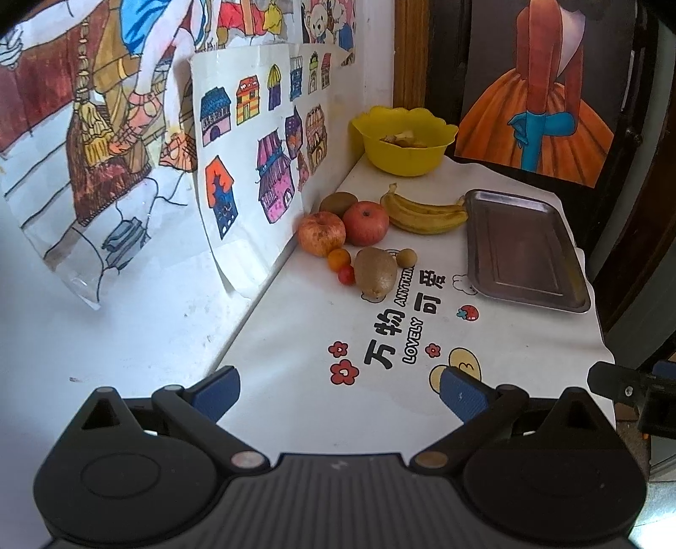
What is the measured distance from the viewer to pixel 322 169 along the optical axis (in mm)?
504

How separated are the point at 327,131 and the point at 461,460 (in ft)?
1.750

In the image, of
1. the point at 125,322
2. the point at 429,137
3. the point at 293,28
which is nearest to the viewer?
the point at 125,322

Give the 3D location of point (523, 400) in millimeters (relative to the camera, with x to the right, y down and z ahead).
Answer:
(55, 33, 79)

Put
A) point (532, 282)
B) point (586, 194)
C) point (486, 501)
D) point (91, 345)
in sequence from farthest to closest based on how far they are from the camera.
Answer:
point (586, 194) → point (532, 282) → point (91, 345) → point (486, 501)

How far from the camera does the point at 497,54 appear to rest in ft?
2.057

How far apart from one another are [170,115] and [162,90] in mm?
23

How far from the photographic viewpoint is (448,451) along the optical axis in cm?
6.1

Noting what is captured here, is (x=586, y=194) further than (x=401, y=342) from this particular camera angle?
Yes

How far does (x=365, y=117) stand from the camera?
623mm

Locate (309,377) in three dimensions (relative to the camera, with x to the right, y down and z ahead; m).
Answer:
(-0.033, 0.092, 0.330)

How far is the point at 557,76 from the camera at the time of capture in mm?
611

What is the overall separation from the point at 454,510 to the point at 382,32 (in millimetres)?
793

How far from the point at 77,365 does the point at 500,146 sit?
1.132m

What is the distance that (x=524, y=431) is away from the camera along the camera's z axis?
0.257 feet

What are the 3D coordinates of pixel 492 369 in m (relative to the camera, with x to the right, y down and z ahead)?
(0.178, 0.090, 0.328)

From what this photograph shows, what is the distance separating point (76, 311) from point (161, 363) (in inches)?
4.38

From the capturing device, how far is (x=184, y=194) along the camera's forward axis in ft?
0.759

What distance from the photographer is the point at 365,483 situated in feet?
0.171

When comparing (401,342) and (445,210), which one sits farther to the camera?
(445,210)

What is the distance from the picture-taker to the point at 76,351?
153mm

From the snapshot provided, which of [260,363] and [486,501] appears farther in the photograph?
[260,363]

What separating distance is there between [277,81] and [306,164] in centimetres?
15.3
